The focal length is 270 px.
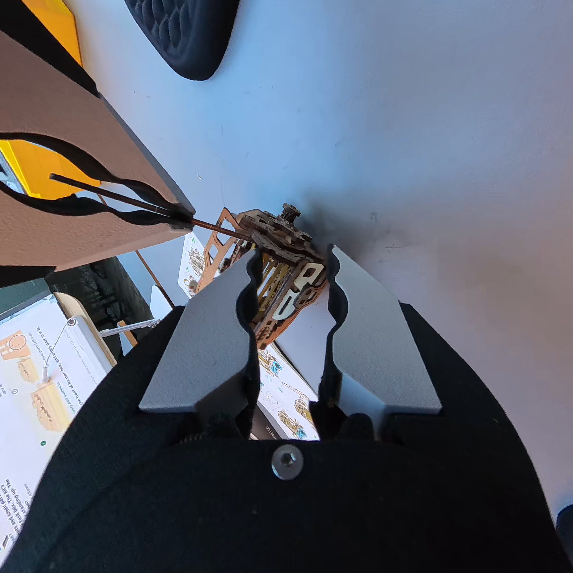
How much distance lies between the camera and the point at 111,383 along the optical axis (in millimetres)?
72

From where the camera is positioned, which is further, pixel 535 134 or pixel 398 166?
pixel 398 166

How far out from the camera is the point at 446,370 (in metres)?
0.071

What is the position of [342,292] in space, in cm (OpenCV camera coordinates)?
(2.1, 0.2, 9.9)

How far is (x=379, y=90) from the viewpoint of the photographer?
0.407ft

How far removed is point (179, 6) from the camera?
0.163 metres

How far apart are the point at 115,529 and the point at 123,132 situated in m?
0.111

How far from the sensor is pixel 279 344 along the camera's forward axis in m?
0.297

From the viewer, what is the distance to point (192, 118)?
0.763 feet

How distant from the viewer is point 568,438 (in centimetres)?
13.4

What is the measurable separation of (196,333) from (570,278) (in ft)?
0.479

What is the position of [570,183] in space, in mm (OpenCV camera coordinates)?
(105, -38, 94)

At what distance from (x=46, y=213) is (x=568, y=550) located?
0.288 metres

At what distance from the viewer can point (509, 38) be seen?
0.089 meters

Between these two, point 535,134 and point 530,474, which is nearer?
point 530,474

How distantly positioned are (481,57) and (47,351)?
0.584 meters

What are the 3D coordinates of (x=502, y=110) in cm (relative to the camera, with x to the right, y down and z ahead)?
(8.3, -6.8, 9.8)

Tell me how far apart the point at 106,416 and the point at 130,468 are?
1.6 centimetres

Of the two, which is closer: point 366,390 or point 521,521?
point 521,521

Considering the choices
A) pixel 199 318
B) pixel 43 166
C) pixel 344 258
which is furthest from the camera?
pixel 43 166

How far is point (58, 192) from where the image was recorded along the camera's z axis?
1.510ft

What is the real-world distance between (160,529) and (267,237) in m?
0.123

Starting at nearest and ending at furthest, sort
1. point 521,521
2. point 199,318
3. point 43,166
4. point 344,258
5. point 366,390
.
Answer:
point 521,521 < point 366,390 < point 199,318 < point 344,258 < point 43,166
